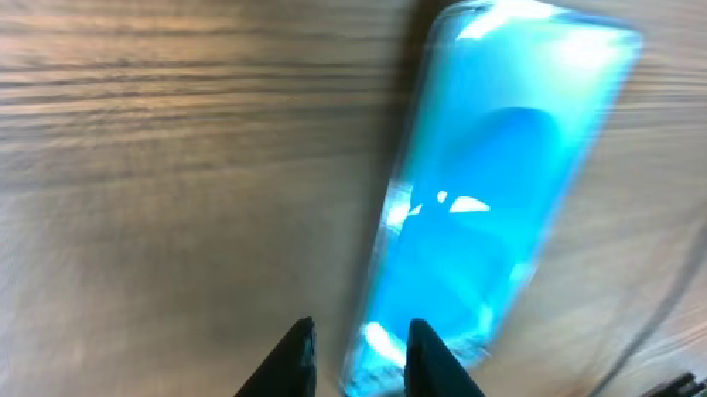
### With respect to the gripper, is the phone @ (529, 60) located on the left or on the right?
right

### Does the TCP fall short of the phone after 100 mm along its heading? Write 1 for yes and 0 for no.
0

